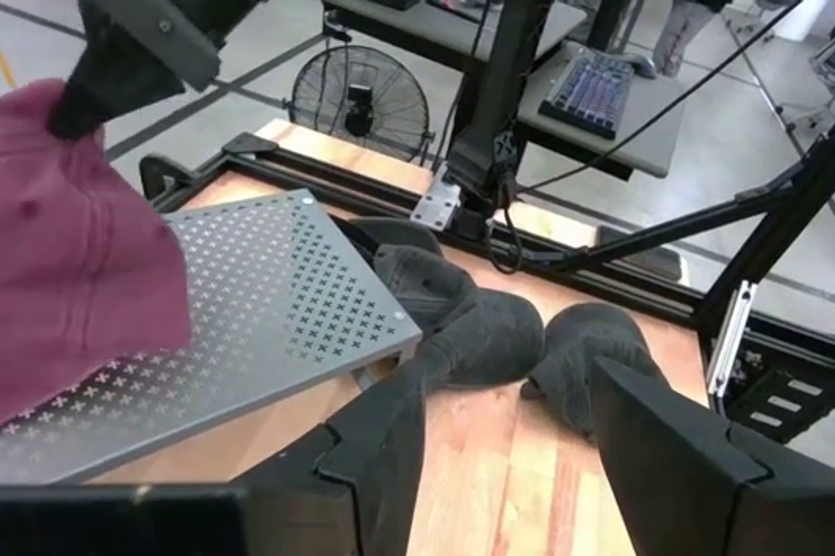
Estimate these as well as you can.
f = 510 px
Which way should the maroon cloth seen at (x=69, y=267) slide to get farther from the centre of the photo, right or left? left
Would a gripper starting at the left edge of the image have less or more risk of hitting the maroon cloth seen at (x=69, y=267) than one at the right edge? more
